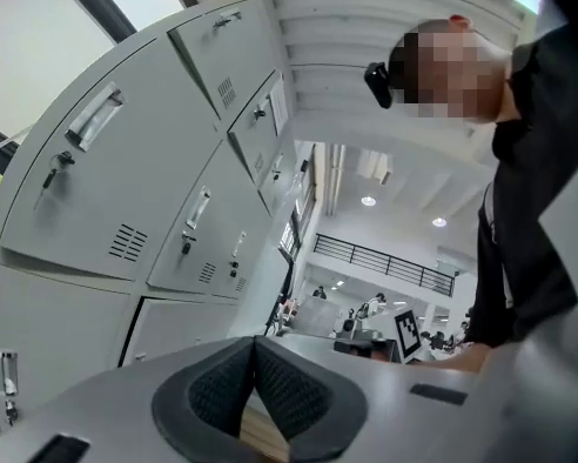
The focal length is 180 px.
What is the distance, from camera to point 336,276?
21.429 feet

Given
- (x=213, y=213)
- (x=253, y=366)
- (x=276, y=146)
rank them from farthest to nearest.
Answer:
(x=276, y=146) → (x=213, y=213) → (x=253, y=366)

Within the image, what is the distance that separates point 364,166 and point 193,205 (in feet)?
17.724

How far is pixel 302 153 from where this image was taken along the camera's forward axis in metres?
2.807

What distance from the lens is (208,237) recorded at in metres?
0.479

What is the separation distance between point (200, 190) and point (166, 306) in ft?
1.021

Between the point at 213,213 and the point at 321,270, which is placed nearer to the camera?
the point at 213,213

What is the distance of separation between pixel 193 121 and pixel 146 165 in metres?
0.155

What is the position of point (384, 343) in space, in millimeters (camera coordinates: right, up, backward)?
(113, -121, -170)

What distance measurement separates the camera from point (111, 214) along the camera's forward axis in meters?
0.205

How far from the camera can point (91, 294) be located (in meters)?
0.180

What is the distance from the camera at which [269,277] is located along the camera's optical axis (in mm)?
1017

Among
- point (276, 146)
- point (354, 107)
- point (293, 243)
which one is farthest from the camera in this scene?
point (293, 243)

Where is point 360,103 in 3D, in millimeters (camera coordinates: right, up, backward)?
(723, 1237, -1561)

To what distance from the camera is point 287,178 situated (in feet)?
3.326

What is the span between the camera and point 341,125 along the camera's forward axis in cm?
167.3

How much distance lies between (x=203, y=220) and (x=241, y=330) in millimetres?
683

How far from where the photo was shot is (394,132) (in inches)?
59.94

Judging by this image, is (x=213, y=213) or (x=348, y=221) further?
(x=348, y=221)

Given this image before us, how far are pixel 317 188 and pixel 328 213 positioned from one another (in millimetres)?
1477

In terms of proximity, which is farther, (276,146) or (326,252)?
(326,252)

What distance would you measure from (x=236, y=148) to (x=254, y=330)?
101.9cm

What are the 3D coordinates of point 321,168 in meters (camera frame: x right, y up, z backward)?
(0.935, 1.779, -5.043)
